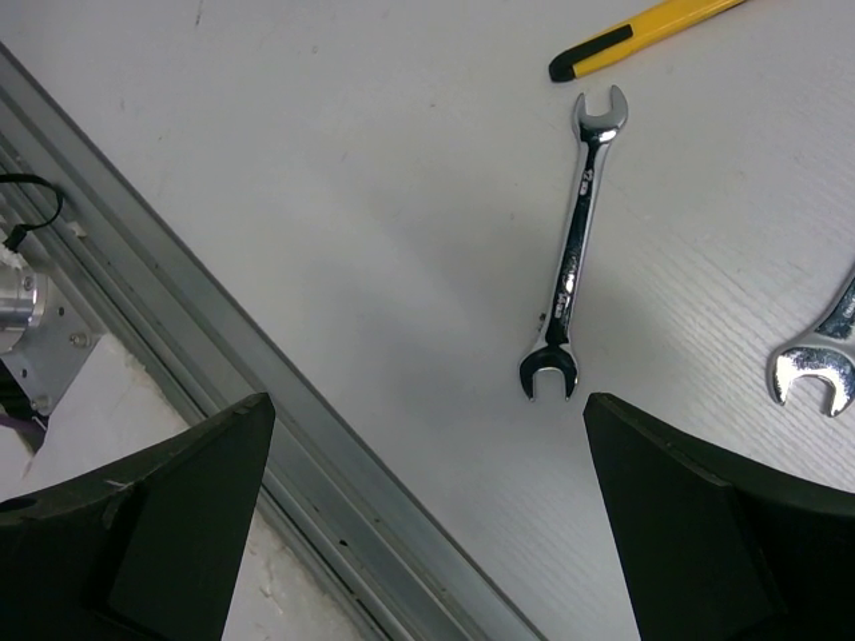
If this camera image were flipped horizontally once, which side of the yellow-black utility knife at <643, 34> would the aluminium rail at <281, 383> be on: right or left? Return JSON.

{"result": "right"}

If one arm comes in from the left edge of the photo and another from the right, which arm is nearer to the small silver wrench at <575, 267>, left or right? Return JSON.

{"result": "right"}

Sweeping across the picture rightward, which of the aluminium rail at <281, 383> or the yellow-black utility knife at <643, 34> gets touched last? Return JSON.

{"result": "the yellow-black utility knife"}

